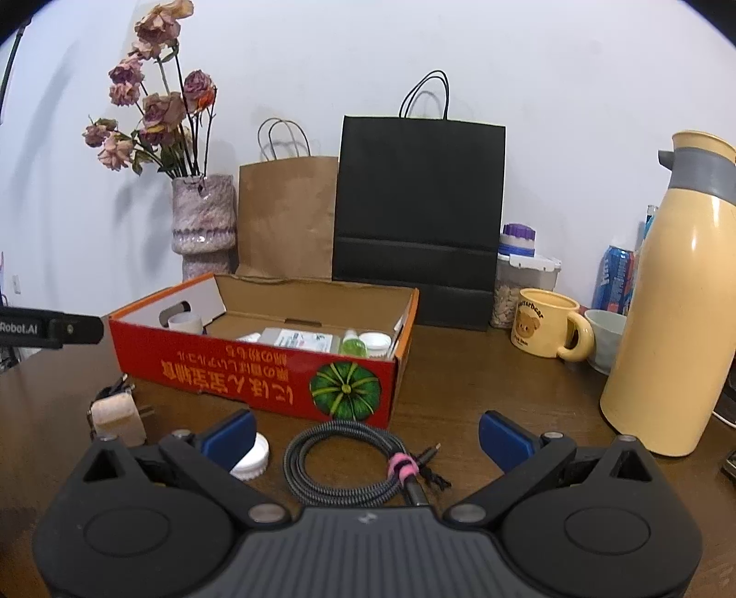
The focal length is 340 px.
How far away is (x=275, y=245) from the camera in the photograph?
23.25 inches

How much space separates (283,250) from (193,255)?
18.0 cm

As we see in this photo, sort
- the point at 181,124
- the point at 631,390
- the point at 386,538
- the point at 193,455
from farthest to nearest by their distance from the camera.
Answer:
the point at 181,124 > the point at 631,390 > the point at 193,455 > the point at 386,538

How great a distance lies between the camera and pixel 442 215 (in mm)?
487

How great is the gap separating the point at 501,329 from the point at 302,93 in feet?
1.92

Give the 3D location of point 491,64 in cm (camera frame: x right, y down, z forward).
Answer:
(22.8, -50.4, 46.3)

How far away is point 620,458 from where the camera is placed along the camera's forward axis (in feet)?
0.23

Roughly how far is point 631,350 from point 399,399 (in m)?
0.25

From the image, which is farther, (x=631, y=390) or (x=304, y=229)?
(x=304, y=229)

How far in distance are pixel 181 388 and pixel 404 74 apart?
2.060ft

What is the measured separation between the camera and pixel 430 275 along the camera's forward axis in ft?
1.70

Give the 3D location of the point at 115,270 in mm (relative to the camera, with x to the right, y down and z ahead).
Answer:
(-727, -177, 767)

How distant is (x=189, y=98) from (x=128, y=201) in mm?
451

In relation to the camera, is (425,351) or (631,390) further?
(425,351)

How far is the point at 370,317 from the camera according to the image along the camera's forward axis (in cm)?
49.1

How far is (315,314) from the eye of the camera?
0.51 meters

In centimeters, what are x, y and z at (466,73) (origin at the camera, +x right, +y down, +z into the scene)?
(18.0, -48.1, 48.2)

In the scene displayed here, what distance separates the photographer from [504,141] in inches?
16.82

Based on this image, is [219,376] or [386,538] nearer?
[386,538]

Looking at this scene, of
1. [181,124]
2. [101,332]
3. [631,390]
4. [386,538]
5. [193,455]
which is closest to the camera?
[386,538]

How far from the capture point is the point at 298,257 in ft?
1.92

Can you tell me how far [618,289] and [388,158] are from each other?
480mm

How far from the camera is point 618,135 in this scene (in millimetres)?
459
